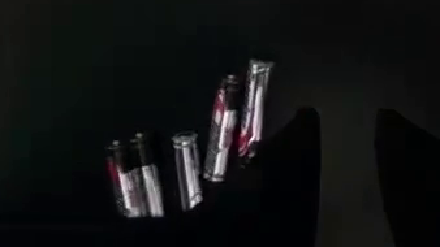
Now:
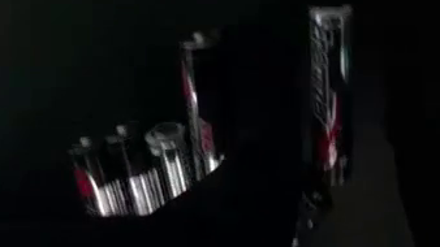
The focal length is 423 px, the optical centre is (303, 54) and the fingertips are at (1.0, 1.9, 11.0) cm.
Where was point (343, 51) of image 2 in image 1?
[259, 91]
